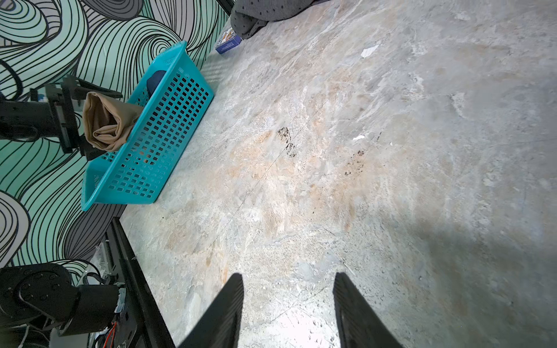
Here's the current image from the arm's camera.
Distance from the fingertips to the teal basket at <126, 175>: 40.4 centimetres.
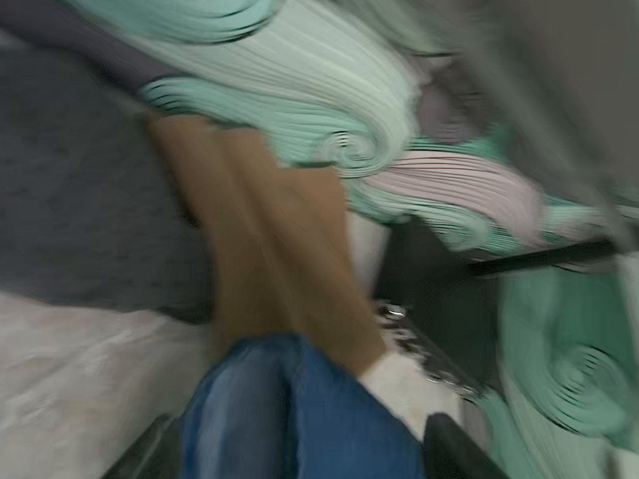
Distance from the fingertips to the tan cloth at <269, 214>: 36.0 centimetres.
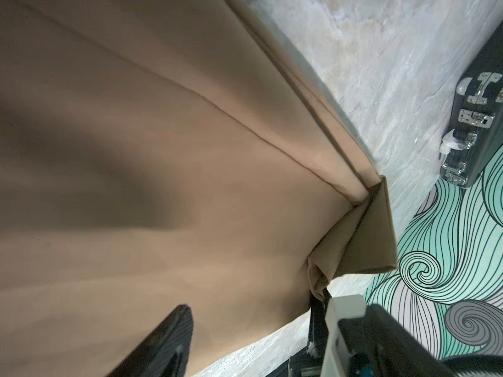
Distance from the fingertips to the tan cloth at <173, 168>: 7.9 centimetres.
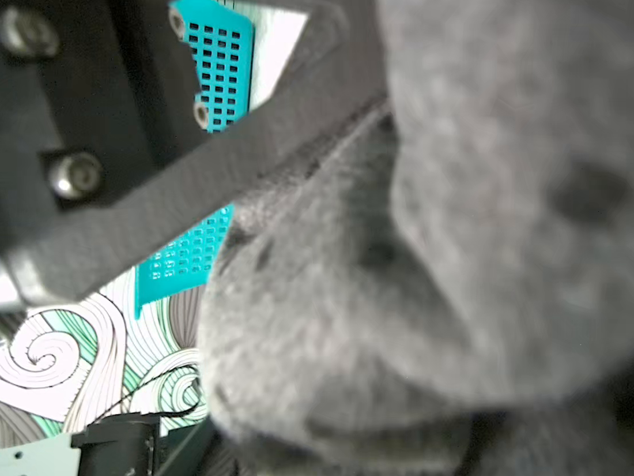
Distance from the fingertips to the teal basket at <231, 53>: 40.1 centimetres.
